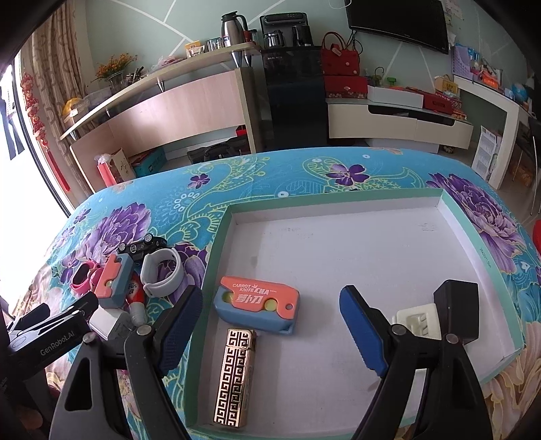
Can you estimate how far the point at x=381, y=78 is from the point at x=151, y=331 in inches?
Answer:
70.3
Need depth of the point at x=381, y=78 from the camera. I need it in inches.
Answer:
41.7
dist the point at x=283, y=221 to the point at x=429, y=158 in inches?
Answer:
13.1
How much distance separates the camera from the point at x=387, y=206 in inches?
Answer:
9.0
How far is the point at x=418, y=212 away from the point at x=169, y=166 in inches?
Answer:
66.9
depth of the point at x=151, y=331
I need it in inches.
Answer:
2.7
